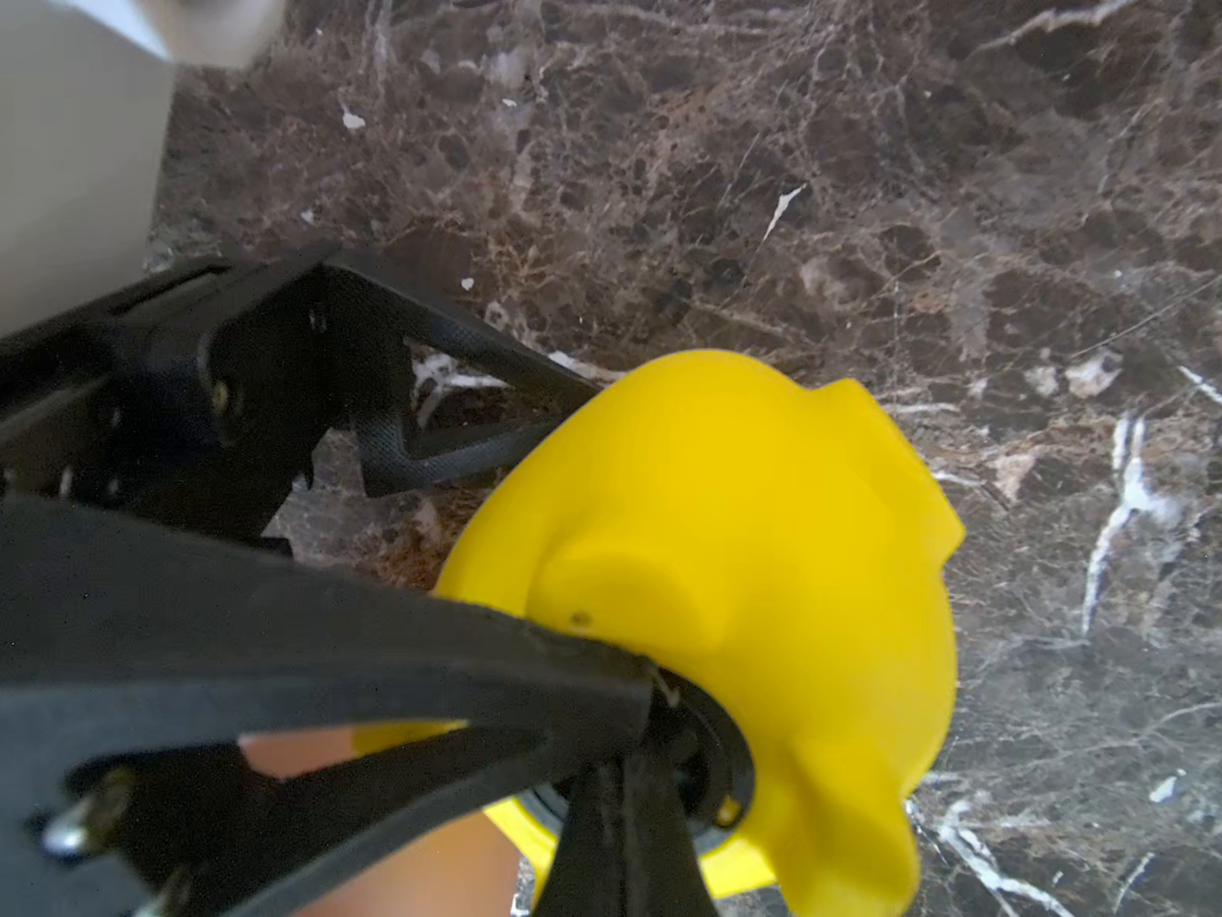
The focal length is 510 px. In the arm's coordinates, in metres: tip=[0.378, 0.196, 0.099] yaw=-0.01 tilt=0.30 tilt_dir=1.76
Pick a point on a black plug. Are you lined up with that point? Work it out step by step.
Black plug: pixel (718, 763)
Where the gripper would land: (642, 567)
Offset right in the picture ≈ 0.015 m
Offset up in the picture ≈ 0.005 m, ignoring height (the point only appears below the landing spot because of the viewpoint)
Picture right, in the arm's axes = (cos(yaw), sin(yaw)) = (cos(-0.01), sin(-0.01)) = (1.000, -0.010)
Picture up, in the arm's axes = (-sin(yaw), cos(yaw)) = (0.010, 1.000)
Move = offset right × picture right + offset up × picture up = 0.015 × (1.000, -0.010) + 0.005 × (0.010, 1.000) = (0.015, 0.005) m
Target = tip + move = (0.378, 0.196) + (0.015, 0.005) = (0.393, 0.201) m
Length of the move = √(0.015² + 0.005²) = 0.016 m
Lined up (within 0.02 m)? 0.016 < 0.02, so yes
